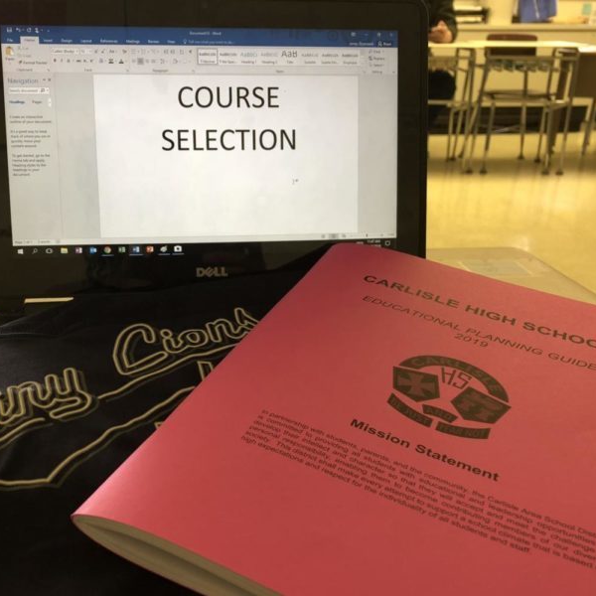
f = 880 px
Tell me how far into the scene the laptop screen at (197, 138) sits, measured from the camera. In cm, please. Round it. Reply in plain English.
Seen from the camera, the laptop screen at (197, 138) lies at a depth of 58 cm.
